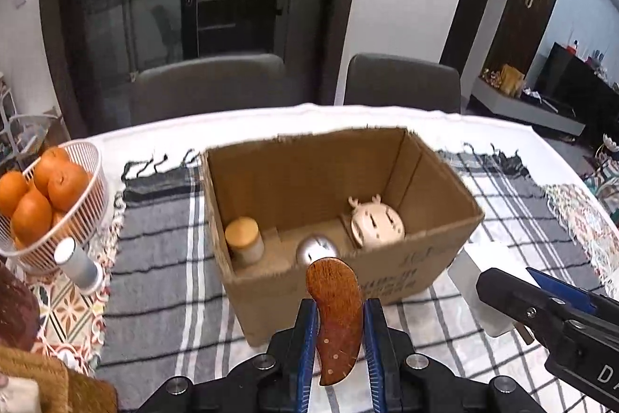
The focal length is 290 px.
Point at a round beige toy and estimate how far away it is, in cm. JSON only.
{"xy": [375, 223], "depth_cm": 35.6}
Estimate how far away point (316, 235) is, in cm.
35.2
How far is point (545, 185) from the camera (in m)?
0.598
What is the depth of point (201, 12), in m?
2.090
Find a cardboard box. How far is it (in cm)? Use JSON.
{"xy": [294, 183], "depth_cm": 32.2}
